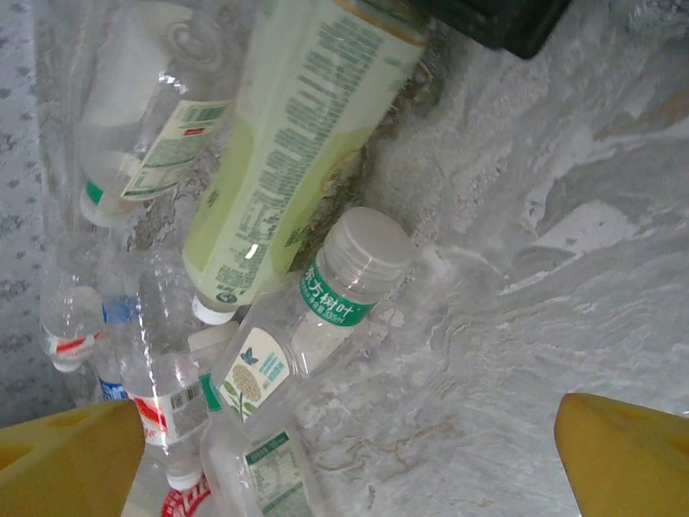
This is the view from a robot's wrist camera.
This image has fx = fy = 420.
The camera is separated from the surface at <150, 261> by 33.4 cm.
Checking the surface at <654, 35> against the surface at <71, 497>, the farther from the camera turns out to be the surface at <654, 35>.
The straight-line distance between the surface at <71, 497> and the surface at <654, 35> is 20.2 cm.
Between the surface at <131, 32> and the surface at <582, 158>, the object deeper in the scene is the surface at <131, 32>.
